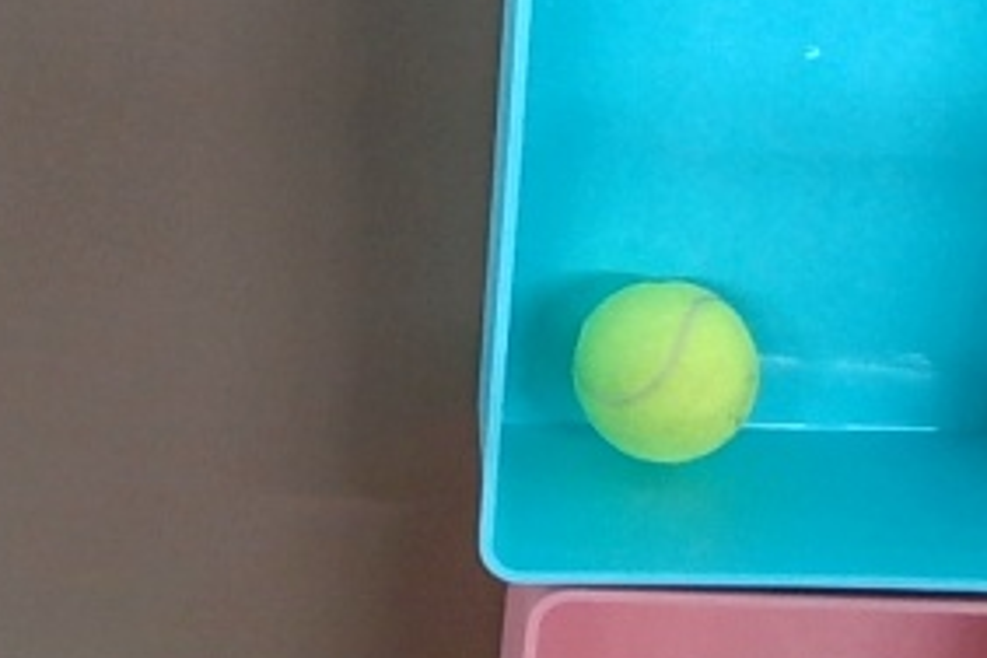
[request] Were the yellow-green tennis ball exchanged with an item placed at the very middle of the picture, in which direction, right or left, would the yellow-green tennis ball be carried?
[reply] left
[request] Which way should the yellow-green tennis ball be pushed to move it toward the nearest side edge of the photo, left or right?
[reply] right
